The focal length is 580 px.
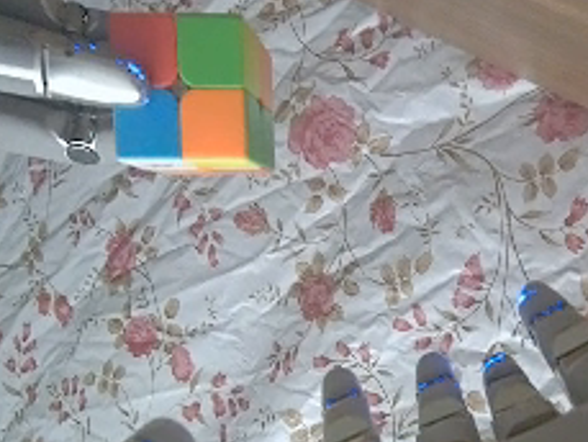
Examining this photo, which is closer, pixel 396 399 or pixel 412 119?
pixel 396 399

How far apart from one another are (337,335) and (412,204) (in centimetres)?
15.9

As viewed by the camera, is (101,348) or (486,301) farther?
(101,348)

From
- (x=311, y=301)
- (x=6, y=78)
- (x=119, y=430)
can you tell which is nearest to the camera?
(x=6, y=78)

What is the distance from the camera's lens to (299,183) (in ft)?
2.335

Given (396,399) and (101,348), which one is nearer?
(396,399)

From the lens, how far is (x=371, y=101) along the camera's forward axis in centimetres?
68.4

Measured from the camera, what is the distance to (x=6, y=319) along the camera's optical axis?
0.902 meters

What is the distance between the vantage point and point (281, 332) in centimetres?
69.0

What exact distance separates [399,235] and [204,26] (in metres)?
0.431

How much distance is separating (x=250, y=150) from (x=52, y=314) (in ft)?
2.306

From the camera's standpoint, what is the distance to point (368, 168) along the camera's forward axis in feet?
2.229

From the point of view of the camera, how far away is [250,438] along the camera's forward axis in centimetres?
67.7

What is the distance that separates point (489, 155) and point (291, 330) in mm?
290

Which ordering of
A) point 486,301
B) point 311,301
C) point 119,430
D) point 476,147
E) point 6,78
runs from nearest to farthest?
point 6,78 → point 486,301 → point 476,147 → point 311,301 → point 119,430

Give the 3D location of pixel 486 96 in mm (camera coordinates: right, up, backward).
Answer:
(212, 126, -623)

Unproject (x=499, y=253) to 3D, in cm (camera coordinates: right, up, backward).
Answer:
(21.4, -2.9, -57.2)

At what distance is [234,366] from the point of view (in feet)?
2.348

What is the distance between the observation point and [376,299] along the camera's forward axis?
2.069ft

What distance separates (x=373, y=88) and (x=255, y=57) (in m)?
0.457

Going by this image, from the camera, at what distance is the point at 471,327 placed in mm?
571

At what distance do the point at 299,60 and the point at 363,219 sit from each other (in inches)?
7.75

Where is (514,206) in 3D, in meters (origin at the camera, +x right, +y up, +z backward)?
(0.230, 0.016, -0.575)
